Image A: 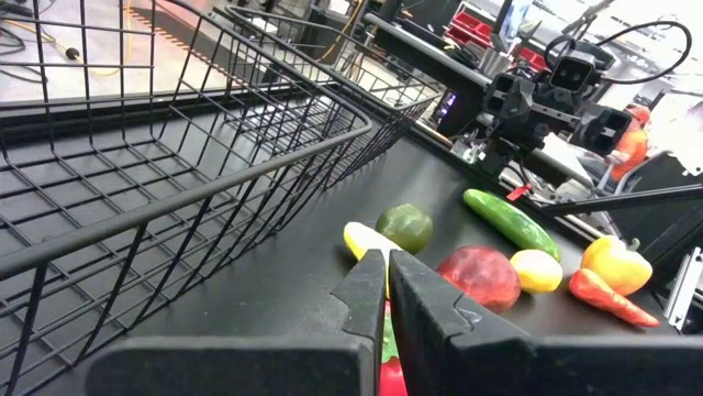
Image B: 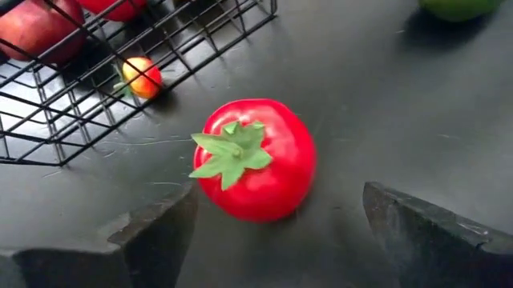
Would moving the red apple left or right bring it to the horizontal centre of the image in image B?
right
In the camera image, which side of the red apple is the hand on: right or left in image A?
left
